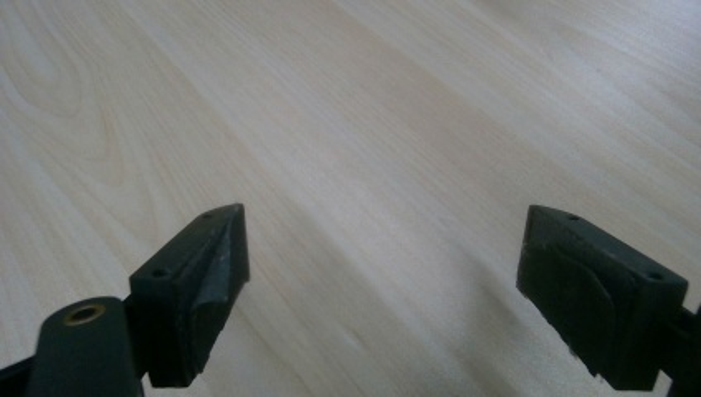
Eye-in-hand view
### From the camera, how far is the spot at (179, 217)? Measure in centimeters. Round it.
roughly 13 cm

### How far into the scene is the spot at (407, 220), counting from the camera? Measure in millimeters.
roughly 127 mm

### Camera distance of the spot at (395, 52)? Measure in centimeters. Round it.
roughly 16 cm

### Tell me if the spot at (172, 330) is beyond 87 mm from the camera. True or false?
false

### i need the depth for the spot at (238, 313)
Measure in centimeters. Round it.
roughly 12 cm

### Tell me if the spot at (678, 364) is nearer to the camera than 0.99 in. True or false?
false

